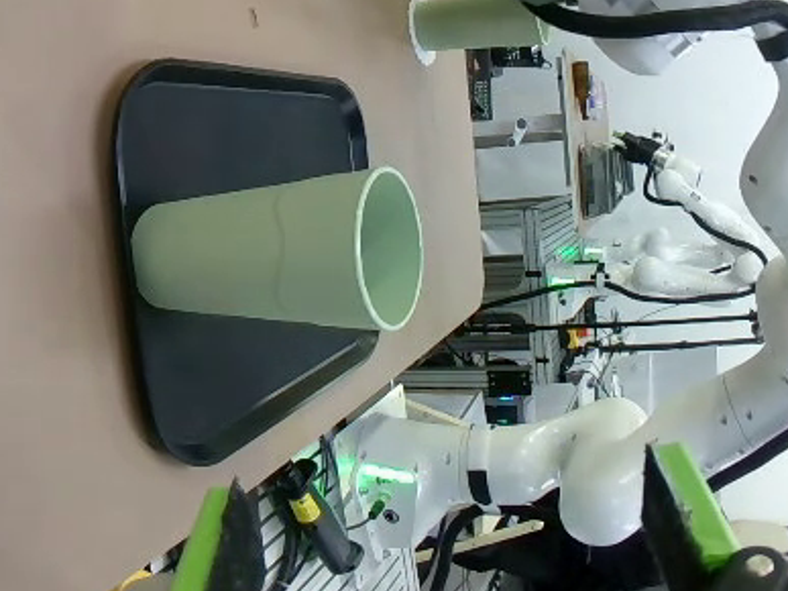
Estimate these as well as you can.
[request] Which half of the picture would contain the part of the black tray at <204, 129>, right or left, after a flip that keeps the top and bottom edges where they are?
[reply] right
[request] Moving the black tray at <204, 129> away from the photo's centre by pushing: which side is the pusher on, right or left?
[reply] right
